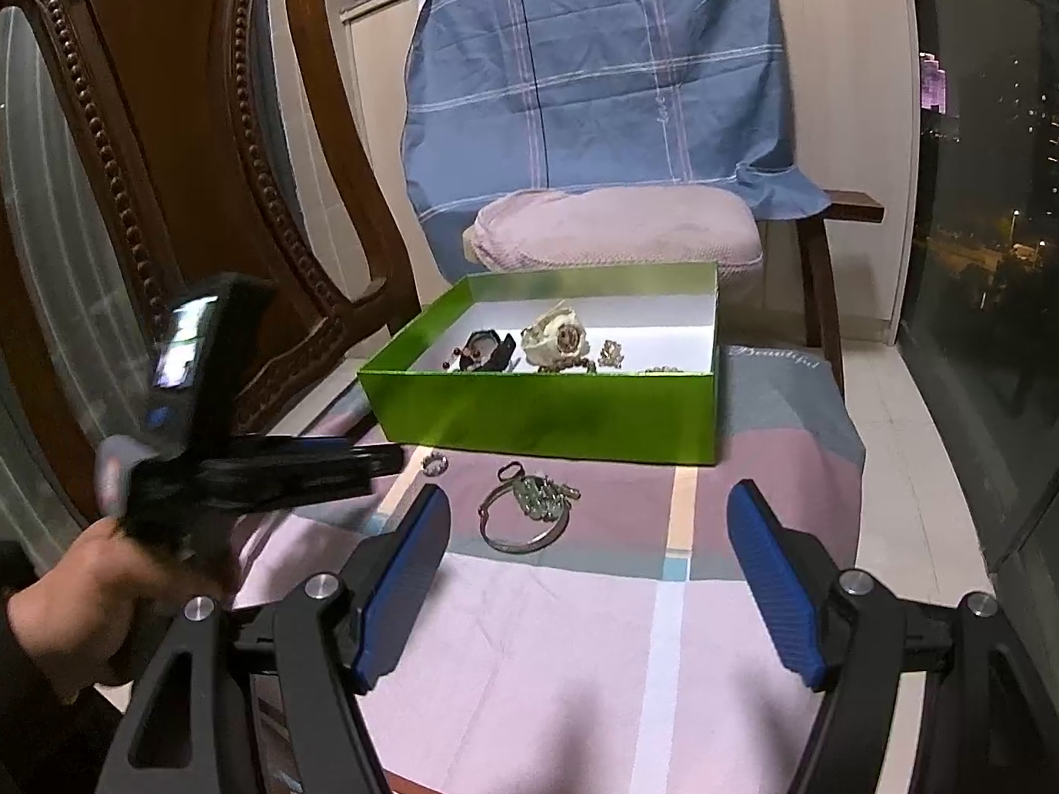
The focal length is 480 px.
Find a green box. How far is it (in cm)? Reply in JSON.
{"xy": [627, 414], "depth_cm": 29.9}
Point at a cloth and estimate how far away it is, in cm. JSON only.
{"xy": [571, 61], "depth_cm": 94.3}
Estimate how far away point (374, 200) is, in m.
0.43
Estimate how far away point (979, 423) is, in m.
0.70
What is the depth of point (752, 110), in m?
0.90
